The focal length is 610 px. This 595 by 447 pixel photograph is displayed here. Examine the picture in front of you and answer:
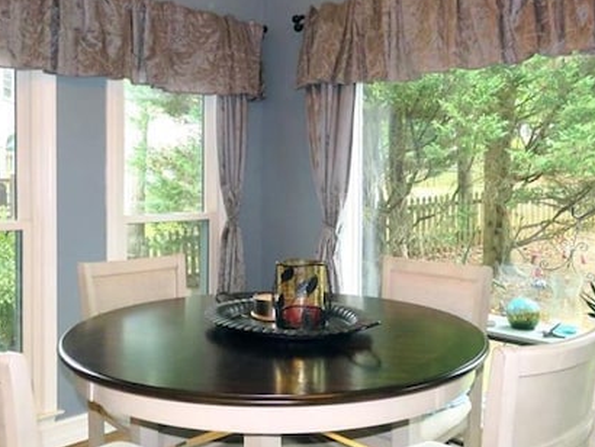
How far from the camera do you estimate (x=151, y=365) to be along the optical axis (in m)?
1.45

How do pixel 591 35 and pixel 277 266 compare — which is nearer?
pixel 277 266

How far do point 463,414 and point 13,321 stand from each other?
2.07 m

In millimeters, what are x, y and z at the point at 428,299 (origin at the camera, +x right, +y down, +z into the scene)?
(517, 299, 2415)

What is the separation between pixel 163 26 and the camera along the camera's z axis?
3.14 meters

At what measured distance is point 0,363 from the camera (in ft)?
3.70

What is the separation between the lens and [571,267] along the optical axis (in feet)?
8.85

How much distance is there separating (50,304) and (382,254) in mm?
1746

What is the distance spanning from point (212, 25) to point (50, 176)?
1.23 metres

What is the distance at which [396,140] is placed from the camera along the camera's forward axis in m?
3.30

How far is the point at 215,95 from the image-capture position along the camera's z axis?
3460 millimetres

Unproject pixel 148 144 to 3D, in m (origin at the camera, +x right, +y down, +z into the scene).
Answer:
(-0.82, -0.44, 3.34)

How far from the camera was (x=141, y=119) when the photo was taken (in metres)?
3.29

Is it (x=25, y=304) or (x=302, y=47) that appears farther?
(x=302, y=47)

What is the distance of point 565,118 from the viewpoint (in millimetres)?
2682

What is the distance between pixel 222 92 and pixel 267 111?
44 cm

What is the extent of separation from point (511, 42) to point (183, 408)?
6.58 ft

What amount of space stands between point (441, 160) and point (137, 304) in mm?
1689

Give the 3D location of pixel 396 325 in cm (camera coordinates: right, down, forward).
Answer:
(30, 31, 188)

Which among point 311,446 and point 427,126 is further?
point 427,126

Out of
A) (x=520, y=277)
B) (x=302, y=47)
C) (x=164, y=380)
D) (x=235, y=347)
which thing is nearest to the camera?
(x=164, y=380)

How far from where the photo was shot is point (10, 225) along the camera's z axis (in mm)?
2807

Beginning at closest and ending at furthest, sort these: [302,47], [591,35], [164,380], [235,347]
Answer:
[164,380]
[235,347]
[591,35]
[302,47]
